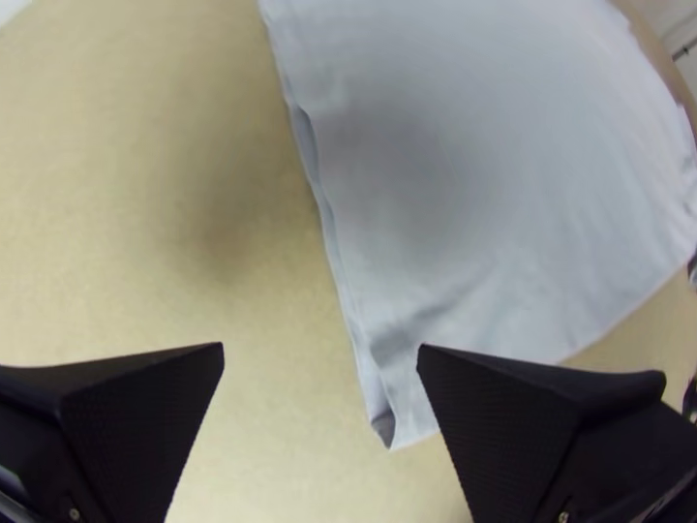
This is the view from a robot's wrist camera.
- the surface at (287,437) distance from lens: 15.0 cm
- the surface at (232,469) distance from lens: 14.2 cm
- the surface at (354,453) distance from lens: 15.5 cm
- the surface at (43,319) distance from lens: 13.1 cm
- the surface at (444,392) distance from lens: 9.1 cm
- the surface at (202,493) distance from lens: 13.6 cm
